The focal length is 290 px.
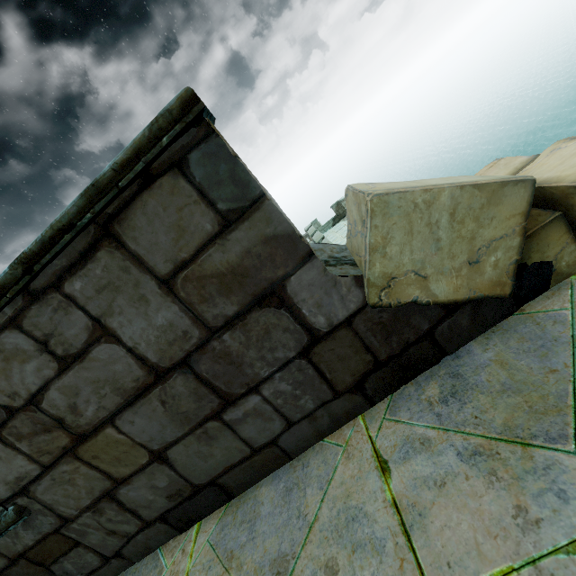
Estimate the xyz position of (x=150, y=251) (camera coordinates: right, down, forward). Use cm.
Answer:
(-58, -15, 122)

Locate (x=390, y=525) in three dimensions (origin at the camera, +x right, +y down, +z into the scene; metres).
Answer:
(0.38, 0.87, 1.06)

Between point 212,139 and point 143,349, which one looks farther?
point 143,349

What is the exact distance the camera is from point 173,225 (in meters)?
1.19

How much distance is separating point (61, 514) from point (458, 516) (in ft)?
6.82

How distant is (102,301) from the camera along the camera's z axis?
1274 millimetres

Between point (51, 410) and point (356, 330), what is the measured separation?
5.14 ft

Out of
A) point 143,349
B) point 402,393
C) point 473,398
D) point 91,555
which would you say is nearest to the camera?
point 473,398

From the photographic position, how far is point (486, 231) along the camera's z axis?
1.21 metres

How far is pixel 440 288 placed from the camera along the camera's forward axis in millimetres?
1288

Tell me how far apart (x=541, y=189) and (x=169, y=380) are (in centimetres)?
194

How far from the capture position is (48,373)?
1375 millimetres

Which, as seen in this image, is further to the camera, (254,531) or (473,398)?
(254,531)

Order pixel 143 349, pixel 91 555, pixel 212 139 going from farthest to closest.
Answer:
1. pixel 91 555
2. pixel 143 349
3. pixel 212 139

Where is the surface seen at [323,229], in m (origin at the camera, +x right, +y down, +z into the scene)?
(2.91, -4.82, 23.55)

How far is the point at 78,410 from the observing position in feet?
4.74

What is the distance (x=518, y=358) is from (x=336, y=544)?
1.06 m

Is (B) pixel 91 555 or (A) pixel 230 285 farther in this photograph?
(B) pixel 91 555

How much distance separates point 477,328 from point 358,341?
59cm

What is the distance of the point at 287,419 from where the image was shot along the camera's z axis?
1.53m

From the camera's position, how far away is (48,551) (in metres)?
1.76

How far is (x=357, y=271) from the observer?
136cm

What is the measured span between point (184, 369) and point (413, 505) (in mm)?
1112
